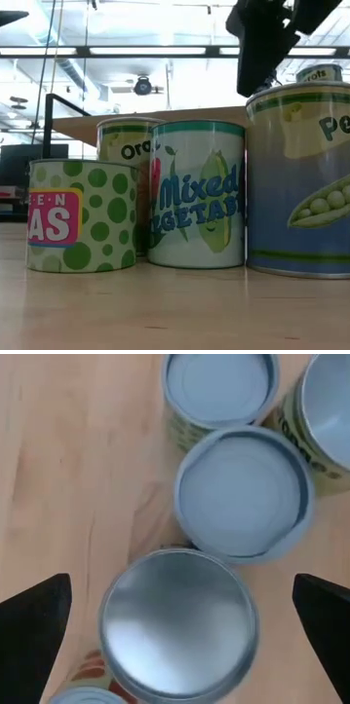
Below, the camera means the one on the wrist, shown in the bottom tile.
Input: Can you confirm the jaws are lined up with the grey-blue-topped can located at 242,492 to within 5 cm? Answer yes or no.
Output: yes
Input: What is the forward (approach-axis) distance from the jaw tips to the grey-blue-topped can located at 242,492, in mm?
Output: 51 mm
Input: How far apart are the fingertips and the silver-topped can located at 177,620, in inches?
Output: 1 in
